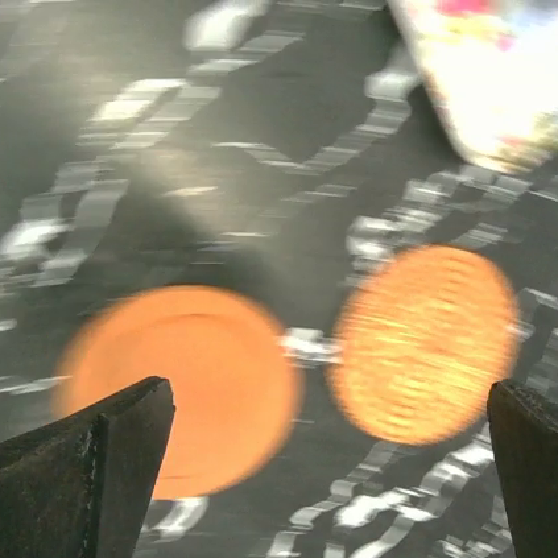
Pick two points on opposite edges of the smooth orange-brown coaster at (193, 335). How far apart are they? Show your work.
Actual size: about 9.1 cm
Edges: (105, 312), (270, 457)
Size in the image = sqrt((270 - 105)^2 + (457 - 312)^2) = 220 px
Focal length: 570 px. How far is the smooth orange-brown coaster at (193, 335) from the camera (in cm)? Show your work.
Depth = focal length * actual size / size in the image = 570 * 9.1 / 220 = 23.6 cm
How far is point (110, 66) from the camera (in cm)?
19.1
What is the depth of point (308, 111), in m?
0.225
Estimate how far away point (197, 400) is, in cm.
22.8
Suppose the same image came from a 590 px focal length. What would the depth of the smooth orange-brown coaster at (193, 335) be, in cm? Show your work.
Depth = focal length * actual size / size in the image = 590 * 9.1 / 220 = 24.4 cm
